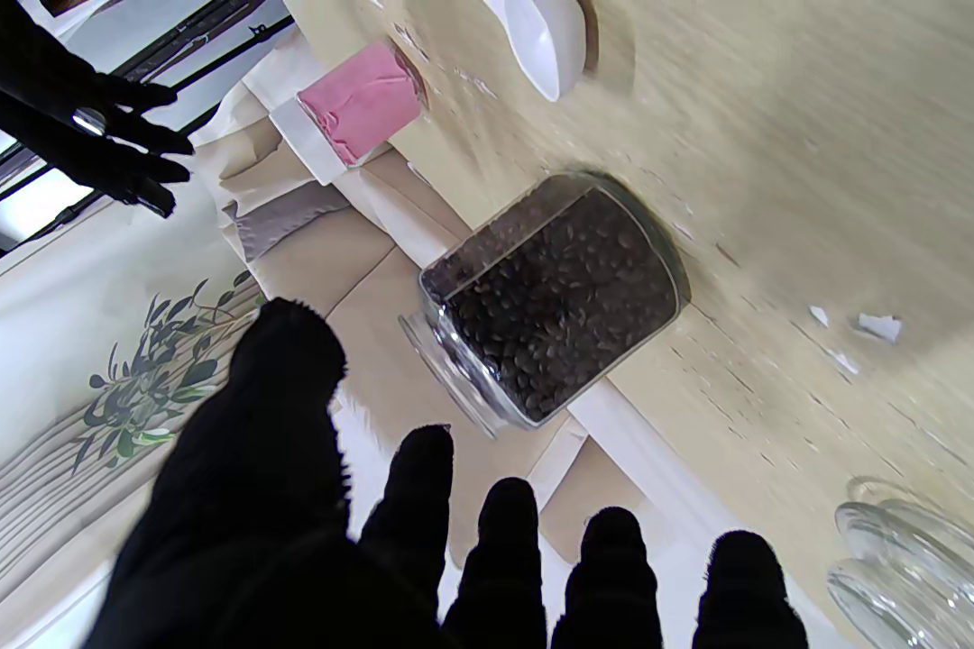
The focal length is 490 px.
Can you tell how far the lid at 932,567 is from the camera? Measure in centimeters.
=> Looks like 20.1 centimeters.
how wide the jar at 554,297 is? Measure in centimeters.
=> It's about 14.5 centimeters across.
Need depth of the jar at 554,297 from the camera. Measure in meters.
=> 0.254 meters, roughly.
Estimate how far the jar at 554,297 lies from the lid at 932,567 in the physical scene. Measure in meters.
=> Around 0.198 meters, point to point.
